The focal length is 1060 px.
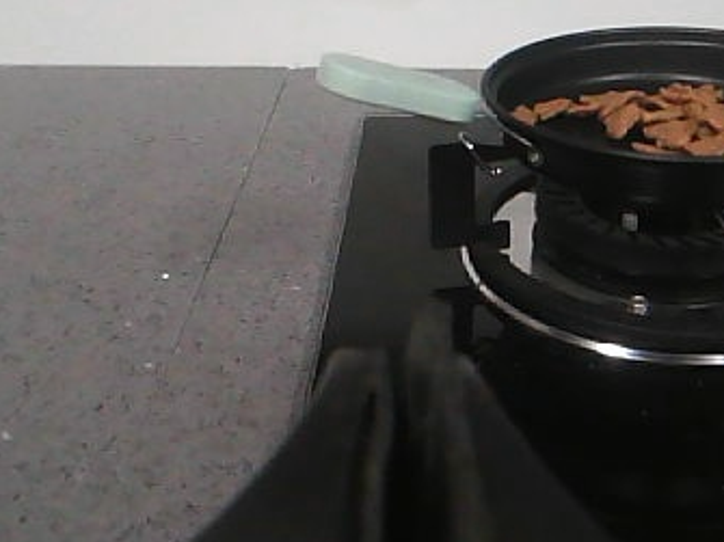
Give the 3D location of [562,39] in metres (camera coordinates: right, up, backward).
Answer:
(0.097, 0.112, -0.503)

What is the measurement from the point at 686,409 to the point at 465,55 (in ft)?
1.29

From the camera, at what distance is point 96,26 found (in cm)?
73.1

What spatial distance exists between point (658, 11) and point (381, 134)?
22.4cm

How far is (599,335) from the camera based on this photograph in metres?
0.41

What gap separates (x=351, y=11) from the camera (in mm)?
714

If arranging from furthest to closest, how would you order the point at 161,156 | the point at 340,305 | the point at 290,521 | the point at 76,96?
the point at 76,96, the point at 161,156, the point at 340,305, the point at 290,521

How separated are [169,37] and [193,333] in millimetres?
343

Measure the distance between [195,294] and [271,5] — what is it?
30.4 centimetres

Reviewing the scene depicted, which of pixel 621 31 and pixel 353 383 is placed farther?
pixel 621 31

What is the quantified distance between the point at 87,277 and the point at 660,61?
0.29 m

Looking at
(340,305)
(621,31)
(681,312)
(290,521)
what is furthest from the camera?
(621,31)

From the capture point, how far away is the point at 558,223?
45.2cm

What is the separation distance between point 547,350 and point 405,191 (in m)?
0.16

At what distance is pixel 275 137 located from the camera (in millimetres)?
628

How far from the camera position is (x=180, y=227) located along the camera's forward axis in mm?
533

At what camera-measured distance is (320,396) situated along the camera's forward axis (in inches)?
4.28

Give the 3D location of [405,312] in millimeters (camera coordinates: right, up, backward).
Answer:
(19, -17, -456)

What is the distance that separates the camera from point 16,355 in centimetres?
44.2

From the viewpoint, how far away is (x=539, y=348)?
42.7cm

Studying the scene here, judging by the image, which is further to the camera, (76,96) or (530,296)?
(76,96)

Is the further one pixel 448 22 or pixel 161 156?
pixel 448 22

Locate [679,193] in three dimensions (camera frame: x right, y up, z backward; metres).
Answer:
(0.115, 0.028, -0.377)
